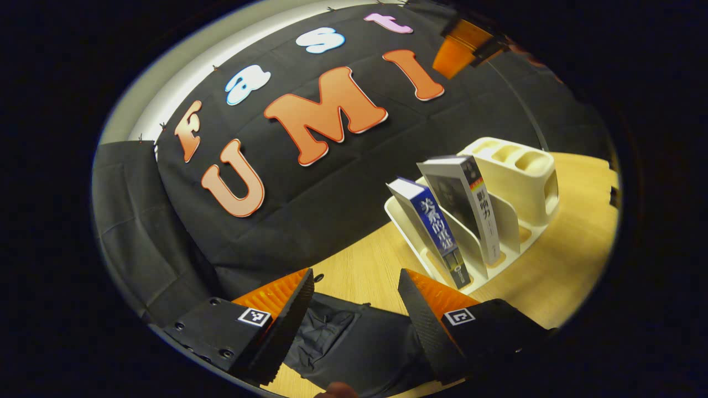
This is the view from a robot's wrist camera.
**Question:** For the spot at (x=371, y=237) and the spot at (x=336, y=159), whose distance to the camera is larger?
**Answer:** The spot at (x=371, y=237)

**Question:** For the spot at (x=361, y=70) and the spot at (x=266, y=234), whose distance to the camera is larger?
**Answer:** The spot at (x=266, y=234)

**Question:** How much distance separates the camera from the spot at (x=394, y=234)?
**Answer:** About 25.6 in

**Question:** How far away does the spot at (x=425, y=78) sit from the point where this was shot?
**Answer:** About 19.4 in

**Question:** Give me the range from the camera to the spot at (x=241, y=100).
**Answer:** About 19.6 in

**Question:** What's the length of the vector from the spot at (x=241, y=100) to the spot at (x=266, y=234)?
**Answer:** About 26.7 in

